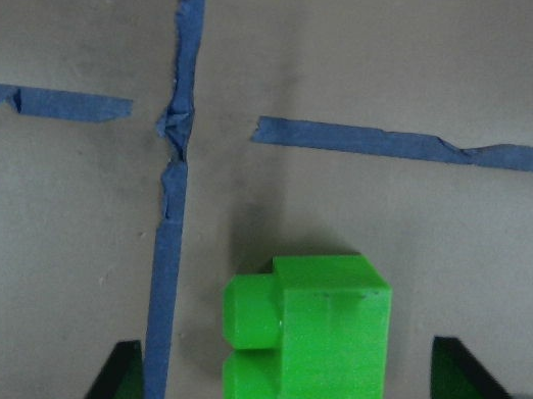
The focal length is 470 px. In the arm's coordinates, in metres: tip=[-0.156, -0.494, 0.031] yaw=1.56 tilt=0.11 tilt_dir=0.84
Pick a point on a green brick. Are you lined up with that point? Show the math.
Green brick: pixel (329, 342)
Where the gripper would land: (284, 349)
Gap right in the image ≈ 0.016 m
Gap up in the image ≈ 0.002 m
Image right, in the arm's axes = (cos(yaw), sin(yaw)) = (cos(1.56), sin(1.56)) = (0.011, 1.000)
Image up, in the arm's axes = (-sin(yaw), cos(yaw)) = (-1.000, 0.011)
Move = gap right * image right + gap up * image up = 0.016 * (0.011, 1.000) + 0.002 * (-1.000, 0.011) = (-0.002, 0.016) m
Goal = tip + move = (-0.156, -0.494) + (-0.002, 0.016) = (-0.158, -0.478) m
Length of the move = sqrt((-0.002)^2 + 0.016^2) = 0.016 m
Lined up (within 0.02 m)? 0.016 < 0.02, so yes
